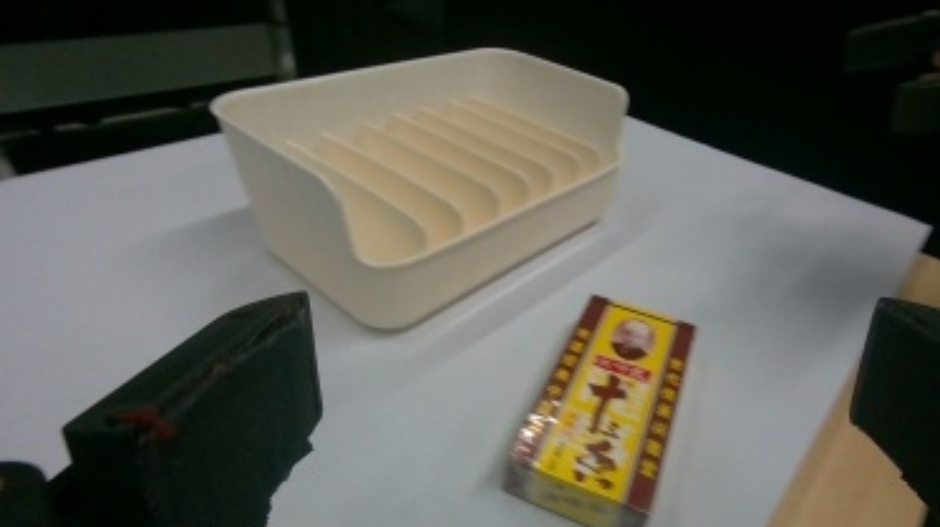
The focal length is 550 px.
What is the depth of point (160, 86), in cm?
156.9
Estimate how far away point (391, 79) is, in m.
0.37
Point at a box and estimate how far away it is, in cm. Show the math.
Position in the image: (588, 452)
Edge pixels: (540, 393), (669, 436)
Apparent size = √((669 − 540)² + (436 − 393)²) = 136 px
Physical size ≈ 5.7 cm
Distance = focal length × physical size ÷ apparent size = 550 × 5.7 ÷ 136 = 23.1 cm
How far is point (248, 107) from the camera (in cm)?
30.0
